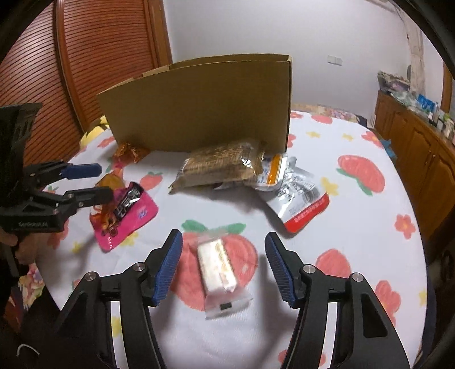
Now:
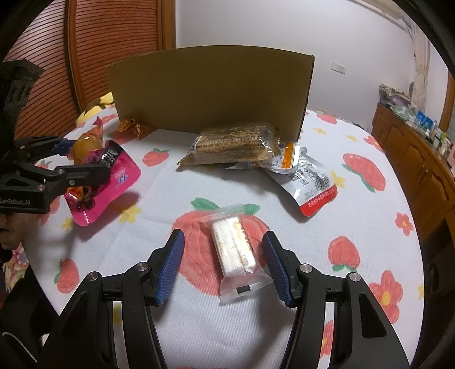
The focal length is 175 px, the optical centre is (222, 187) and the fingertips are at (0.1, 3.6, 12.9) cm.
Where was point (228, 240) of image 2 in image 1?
[211, 262]
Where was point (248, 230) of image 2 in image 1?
[234, 250]
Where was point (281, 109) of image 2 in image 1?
[264, 122]
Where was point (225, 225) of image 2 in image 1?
[208, 248]
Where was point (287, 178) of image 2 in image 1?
[272, 194]
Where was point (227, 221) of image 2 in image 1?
[210, 244]
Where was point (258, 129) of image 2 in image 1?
[240, 147]
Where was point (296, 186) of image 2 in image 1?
[281, 202]
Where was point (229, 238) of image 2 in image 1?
[211, 260]
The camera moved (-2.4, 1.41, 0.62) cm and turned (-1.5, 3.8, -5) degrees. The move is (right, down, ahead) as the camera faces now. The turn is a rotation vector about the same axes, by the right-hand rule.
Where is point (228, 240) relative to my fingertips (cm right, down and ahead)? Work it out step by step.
Match in image 1: (211, 262)
Lens distortion: small
Without the rotation = (211, 262) rotated by (1.5, -3.8, 5) degrees = (193, 255)
Disparity in x = 193 − 228 = -35 px
Pixels from centre = 193 − 222 = -29 px
Depth = (focal length × move right − pixels from centre × move ahead) ÷ disparity = (175 × (-2.4) − (-29) × 0.62) ÷ (-35) = (-420 − (-17.98)) ÷ (-35) = -402.02 ÷ (-35) = 11.5 cm
Right of the camera = (x − centre x) × depth ÷ focal length = (228 − 222) × 11.5 ÷ 175 = 0.4 cm
Down from the camera = (y − centre y) × depth ÷ focal length = (240 − 187) × 11.5 ÷ 175 = 3.5 cm
Offset = (right, down, depth) − fingertips = (0.4, 3.5, 11.5) − (0.1, 3.6, 12.9) = (0.3, -0.1, -1.4) cm
Between the fingers? yes
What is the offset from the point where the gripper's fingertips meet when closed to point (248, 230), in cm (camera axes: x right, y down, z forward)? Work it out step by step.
Match in image 1: (234, 250)
Lens distortion: small
Without the rotation = (234, 250) rotated by (1.5, -3.8, 5) degrees = (217, 245)
Disparity in x = 217 − 248 = -31 px
Pixels from centre = 217 − 222 = -5 px
Depth = (focal length × move right − pixels from centre × move ahead) ÷ disparity = (175 × (-2.4) − (-5) × 0.62) ÷ (-31) = (-420 − (-3.1)) ÷ (-31) = -416.9 ÷ (-31) = 13.4 cm
Right of the camera = (x − centre x) × depth ÷ focal length = (248 − 222) × 13.4 ÷ 175 = 2.0 cm
Down from the camera = (y − centre y) × depth ÷ focal length = (230 − 187) × 13.4 ÷ 175 = 3.3 cm
Offset = (right, down, depth) − fingertips = (2.0, 3.3, 13.4) − (0.1, 3.6, 12.9) = (1.9, -0.3, 0.5) cm
Between the fingers? maybe
